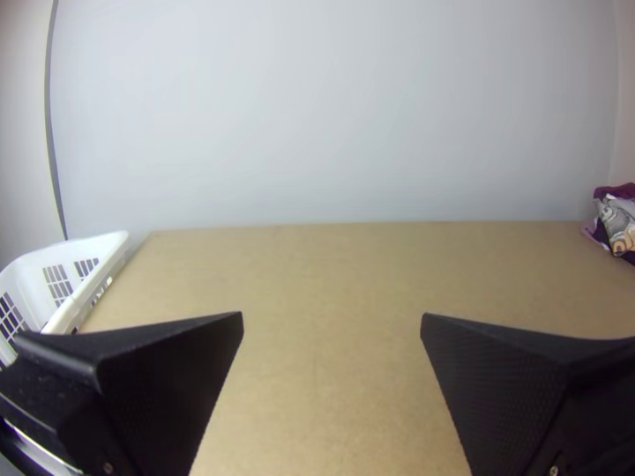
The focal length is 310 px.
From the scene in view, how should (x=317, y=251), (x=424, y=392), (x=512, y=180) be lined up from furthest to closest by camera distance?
(x=512, y=180) > (x=317, y=251) > (x=424, y=392)

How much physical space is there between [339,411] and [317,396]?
24 mm

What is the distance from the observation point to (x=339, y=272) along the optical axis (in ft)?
1.389

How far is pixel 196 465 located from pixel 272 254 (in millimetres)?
338

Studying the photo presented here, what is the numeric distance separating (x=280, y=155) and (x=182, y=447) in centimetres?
63.3

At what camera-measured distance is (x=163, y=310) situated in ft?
1.096

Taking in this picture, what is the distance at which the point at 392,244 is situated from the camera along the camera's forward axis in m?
0.509

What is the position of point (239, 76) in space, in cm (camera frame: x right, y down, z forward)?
(-16.9, -34.5, 57.0)

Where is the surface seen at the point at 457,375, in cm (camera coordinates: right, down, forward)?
(4.2, 4.1, 7.8)

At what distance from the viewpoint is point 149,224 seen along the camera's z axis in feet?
2.209

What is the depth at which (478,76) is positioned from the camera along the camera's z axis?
599 millimetres

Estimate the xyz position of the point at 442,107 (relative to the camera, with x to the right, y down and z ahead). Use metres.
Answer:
(0.291, -0.312, 0.629)

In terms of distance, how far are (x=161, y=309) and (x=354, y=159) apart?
1.654 feet

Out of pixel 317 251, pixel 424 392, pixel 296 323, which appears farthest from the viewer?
pixel 317 251

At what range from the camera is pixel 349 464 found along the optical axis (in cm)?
17.4

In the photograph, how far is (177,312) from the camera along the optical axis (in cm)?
33.2

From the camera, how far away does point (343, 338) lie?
0.994 feet

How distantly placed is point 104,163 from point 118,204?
111 millimetres

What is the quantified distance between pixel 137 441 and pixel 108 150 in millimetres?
768

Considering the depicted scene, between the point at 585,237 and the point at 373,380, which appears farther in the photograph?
the point at 585,237

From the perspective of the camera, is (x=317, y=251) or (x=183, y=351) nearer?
(x=183, y=351)

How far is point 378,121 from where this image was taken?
63.3 cm

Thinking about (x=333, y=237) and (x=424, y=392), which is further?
(x=333, y=237)
